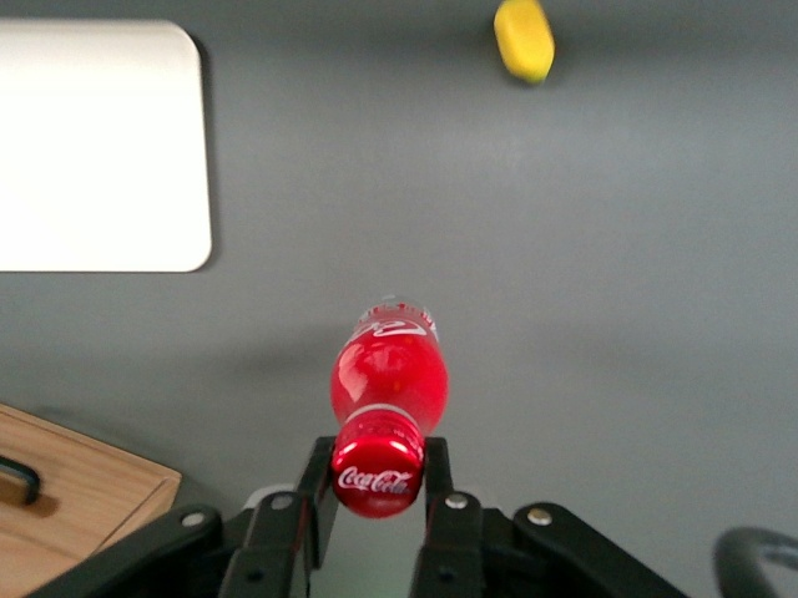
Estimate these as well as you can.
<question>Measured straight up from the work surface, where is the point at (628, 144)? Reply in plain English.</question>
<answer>Its height is 0.0 cm.</answer>
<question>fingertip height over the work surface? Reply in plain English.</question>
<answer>I'd estimate 43.5 cm.</answer>
